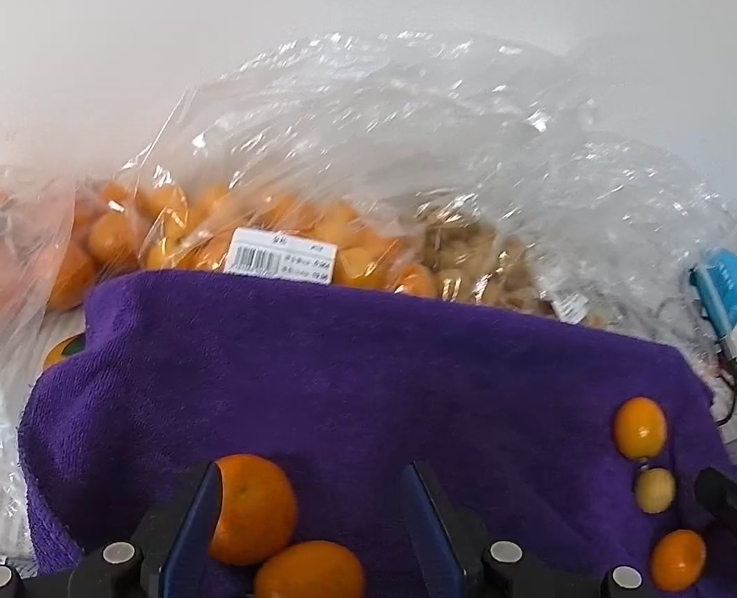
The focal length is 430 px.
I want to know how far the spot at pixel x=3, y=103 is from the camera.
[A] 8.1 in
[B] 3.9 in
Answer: [A]
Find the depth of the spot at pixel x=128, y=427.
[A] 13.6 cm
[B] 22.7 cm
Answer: [A]
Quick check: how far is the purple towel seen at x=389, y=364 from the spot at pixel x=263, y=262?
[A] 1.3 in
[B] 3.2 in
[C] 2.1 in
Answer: [B]
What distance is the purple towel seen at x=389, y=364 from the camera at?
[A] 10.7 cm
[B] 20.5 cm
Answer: [B]
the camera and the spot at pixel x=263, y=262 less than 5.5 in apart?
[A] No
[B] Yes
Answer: [A]
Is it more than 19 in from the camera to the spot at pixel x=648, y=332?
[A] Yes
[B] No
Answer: [B]
